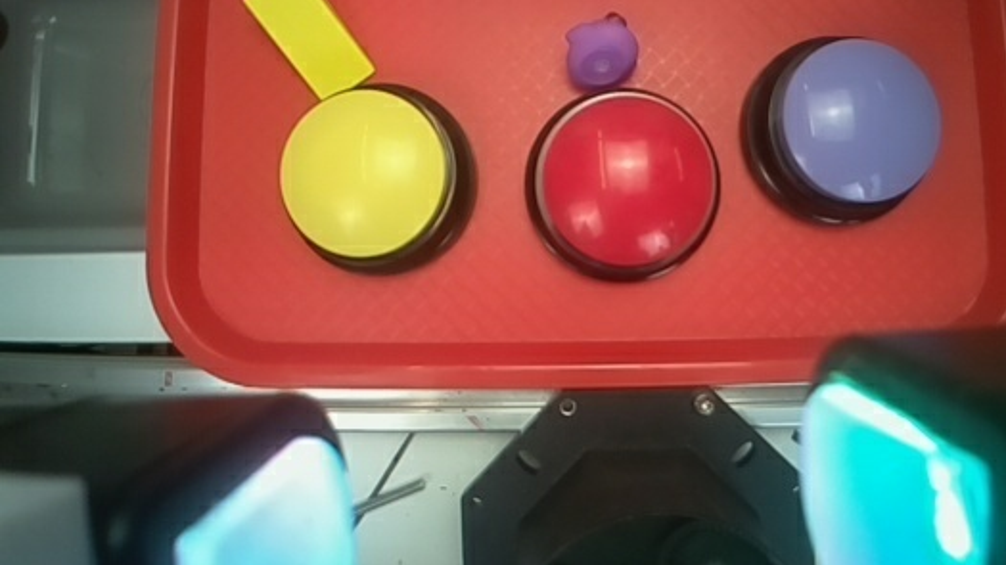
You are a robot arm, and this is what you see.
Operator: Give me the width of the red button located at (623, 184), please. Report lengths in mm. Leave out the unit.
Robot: 79
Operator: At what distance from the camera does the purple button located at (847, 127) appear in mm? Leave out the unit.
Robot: 264
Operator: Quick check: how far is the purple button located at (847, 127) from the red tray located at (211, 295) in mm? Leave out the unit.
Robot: 295
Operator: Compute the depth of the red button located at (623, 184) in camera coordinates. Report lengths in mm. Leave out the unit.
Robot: 261
